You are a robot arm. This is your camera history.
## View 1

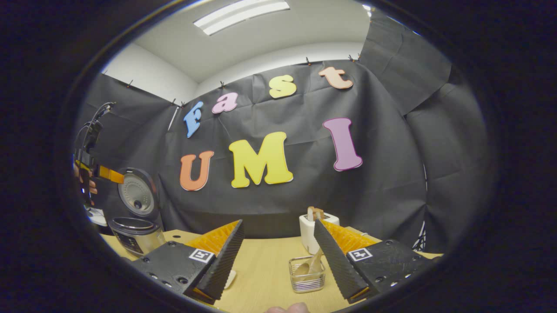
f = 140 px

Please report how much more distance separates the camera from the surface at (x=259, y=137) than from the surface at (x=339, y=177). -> Around 6.2 inches deeper.
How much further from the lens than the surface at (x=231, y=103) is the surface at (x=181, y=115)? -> I'd say 6.6 inches.
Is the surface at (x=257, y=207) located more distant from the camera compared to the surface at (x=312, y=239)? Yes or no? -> yes
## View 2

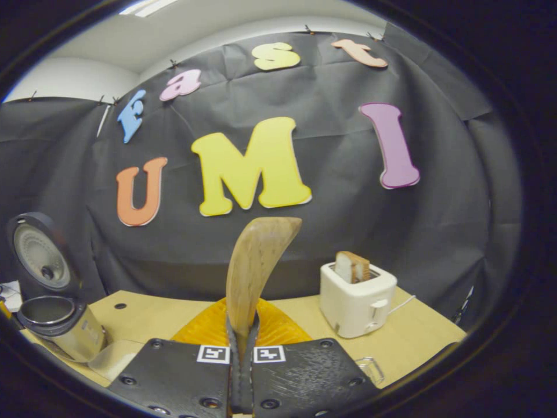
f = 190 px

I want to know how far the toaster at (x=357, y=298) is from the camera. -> It's roughly 12.1 inches from the lens.
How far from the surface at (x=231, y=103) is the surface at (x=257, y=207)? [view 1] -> roughly 34.3 inches
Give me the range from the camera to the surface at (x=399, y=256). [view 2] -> Looks like 21.1 inches.
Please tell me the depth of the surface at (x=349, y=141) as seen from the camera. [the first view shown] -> Around 25.7 inches.
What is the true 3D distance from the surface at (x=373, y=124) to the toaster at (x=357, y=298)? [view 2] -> Around 21.6 inches.
